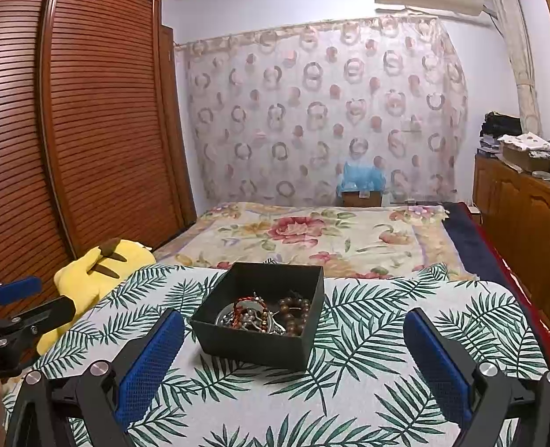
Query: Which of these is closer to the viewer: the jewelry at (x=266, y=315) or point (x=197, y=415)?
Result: point (x=197, y=415)
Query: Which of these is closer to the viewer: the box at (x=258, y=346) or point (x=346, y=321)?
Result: box at (x=258, y=346)
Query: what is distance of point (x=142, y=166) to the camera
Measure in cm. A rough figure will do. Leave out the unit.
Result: 118
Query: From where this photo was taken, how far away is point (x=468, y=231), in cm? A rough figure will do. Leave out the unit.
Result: 101
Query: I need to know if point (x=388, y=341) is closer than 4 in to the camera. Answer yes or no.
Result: No.
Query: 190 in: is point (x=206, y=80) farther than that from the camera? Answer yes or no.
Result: No.
